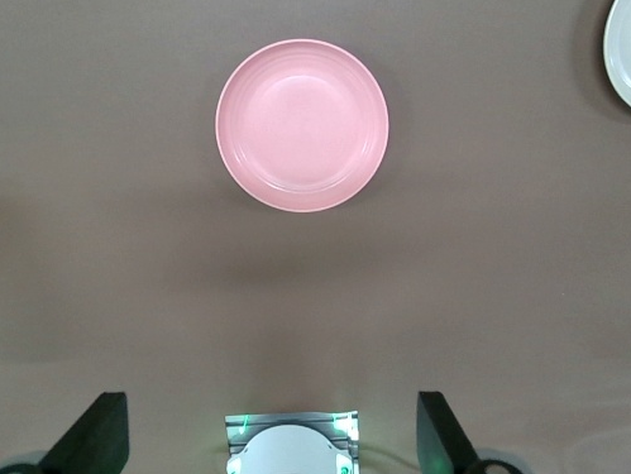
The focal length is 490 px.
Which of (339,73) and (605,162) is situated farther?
(605,162)

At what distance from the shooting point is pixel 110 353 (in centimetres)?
67.9

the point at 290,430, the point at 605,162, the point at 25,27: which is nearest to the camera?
the point at 25,27

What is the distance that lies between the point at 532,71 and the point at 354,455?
58.8cm

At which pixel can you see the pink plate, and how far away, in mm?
[301,125], 577 mm

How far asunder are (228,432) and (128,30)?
22.17 inches

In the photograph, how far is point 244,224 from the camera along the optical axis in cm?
62.0

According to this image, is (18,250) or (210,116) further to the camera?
(18,250)

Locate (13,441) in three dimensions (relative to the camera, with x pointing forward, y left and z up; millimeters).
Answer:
(726, 451, -305)

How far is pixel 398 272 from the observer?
64.9 cm

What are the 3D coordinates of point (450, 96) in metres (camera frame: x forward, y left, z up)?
(0.573, -0.159, 0.166)

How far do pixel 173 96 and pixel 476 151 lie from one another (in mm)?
368

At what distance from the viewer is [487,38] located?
551 millimetres

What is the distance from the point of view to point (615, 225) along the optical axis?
25.02 inches

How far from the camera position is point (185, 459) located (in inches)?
29.38

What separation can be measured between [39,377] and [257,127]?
1.556ft

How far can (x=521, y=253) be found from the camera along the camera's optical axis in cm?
64.5

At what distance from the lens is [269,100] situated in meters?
0.566
